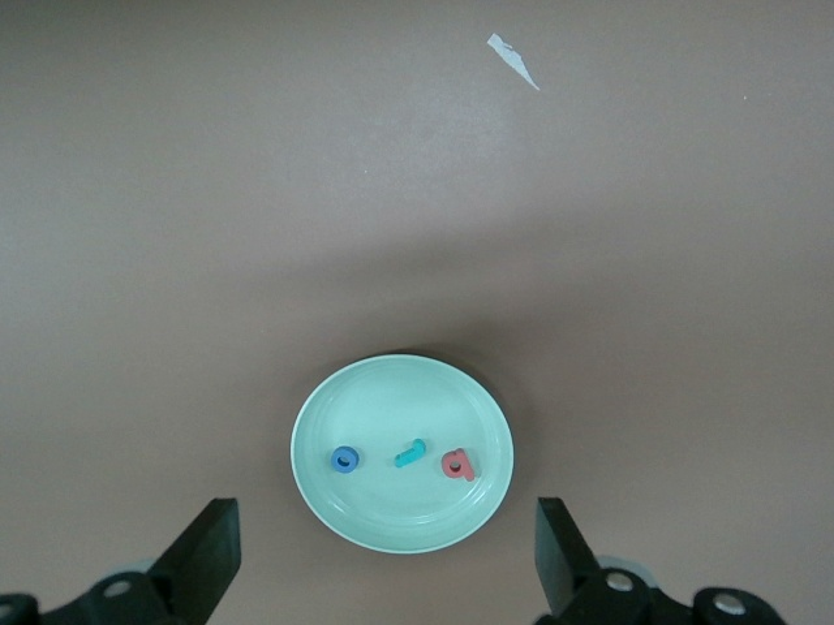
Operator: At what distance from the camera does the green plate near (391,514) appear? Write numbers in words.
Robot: forty-eight centimetres
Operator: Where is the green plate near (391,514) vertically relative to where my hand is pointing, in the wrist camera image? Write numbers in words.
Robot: fifteen centimetres down
